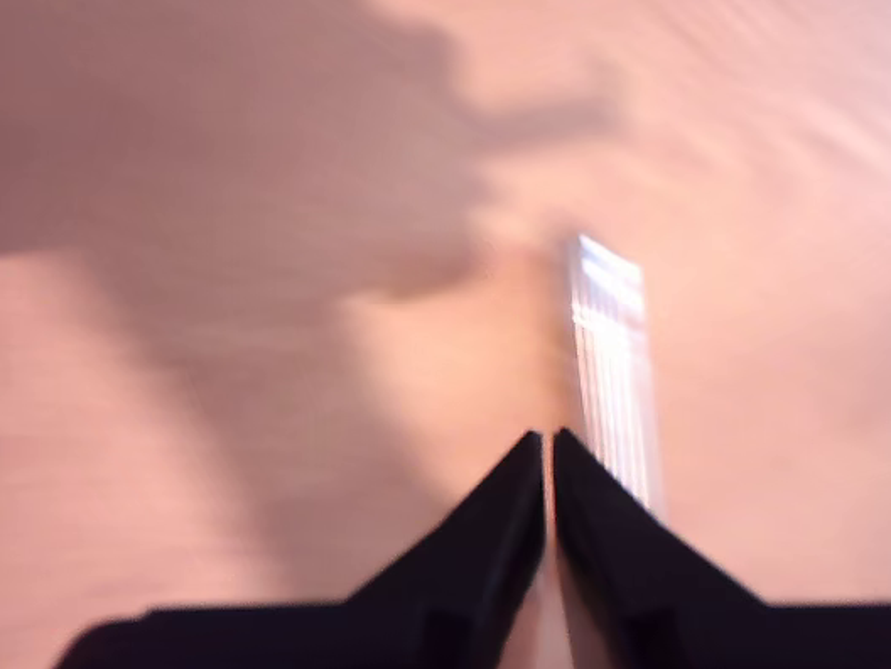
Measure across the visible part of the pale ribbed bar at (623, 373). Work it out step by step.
Real span ≈ 2.7 cm
Edges: (573, 379), (652, 371)
Span in the image = √((652 − 573)² + (379 − 371)²) = 79 px
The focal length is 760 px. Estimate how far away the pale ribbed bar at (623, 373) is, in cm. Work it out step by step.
Depth = focal length × real span / span in the image = 760 × 2.7 / 79 = 26.0 cm
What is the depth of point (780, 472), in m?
0.266
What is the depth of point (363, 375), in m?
0.230
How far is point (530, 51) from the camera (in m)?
0.226
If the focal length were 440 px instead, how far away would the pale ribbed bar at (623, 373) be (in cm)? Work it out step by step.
Depth = focal length × real span / span in the image = 440 × 2.7 / 79 = 15.0 cm
